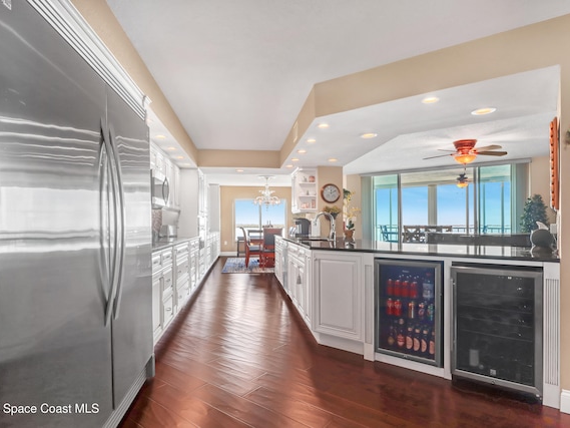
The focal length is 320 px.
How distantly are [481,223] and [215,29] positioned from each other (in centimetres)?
718

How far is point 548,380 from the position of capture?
6.71ft

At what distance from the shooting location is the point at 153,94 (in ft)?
9.86

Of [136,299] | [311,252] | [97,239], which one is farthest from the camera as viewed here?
[311,252]

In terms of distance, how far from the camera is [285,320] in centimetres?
374

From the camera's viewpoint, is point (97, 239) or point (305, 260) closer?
point (97, 239)

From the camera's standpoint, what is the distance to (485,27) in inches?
85.0

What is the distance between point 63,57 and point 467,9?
7.21 feet

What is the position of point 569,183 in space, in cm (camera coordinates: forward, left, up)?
(198, -174, 18)

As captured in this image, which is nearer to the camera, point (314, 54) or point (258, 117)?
point (314, 54)

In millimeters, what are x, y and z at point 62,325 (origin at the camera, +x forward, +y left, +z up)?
(1198, 829, -415)

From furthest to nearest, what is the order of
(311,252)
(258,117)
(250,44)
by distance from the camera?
(258,117), (311,252), (250,44)

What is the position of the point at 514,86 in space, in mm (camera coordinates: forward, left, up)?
(2329, -1650, 915)

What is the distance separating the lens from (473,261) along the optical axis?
2.33 metres

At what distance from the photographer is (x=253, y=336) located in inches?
127

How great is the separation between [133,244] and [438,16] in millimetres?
2377

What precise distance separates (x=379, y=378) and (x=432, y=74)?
231cm

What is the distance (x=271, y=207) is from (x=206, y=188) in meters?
3.67

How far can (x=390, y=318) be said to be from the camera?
107 inches

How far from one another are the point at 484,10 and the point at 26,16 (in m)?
2.34

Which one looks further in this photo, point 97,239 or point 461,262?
point 461,262

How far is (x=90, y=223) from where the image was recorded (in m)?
1.39

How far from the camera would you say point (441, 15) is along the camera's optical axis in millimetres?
2032
